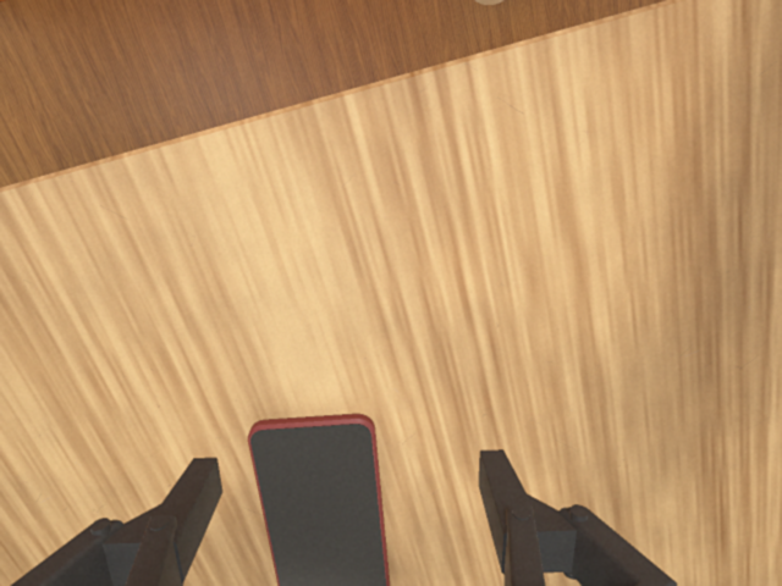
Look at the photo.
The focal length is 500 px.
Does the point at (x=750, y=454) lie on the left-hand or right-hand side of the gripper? Right.
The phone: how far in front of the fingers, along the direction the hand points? ~9.8 cm.
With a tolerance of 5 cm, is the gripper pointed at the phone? No.
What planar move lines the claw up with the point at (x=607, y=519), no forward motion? 14.7 cm right, 12.4 cm down.
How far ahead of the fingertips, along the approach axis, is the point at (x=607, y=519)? ~10.7 cm.
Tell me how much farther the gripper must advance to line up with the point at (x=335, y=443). ~9.7 cm.
